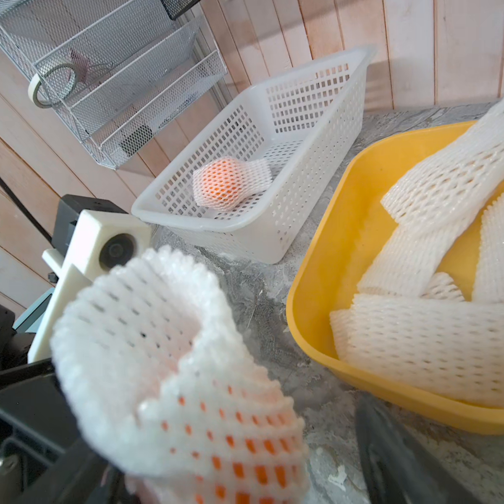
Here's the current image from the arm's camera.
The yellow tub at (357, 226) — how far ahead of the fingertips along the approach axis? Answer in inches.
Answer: 8.8 inches
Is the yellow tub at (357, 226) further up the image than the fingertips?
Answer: yes
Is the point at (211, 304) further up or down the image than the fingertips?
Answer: up
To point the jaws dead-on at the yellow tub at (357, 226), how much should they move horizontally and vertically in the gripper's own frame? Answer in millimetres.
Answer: 117 millimetres right, 29 millimetres down
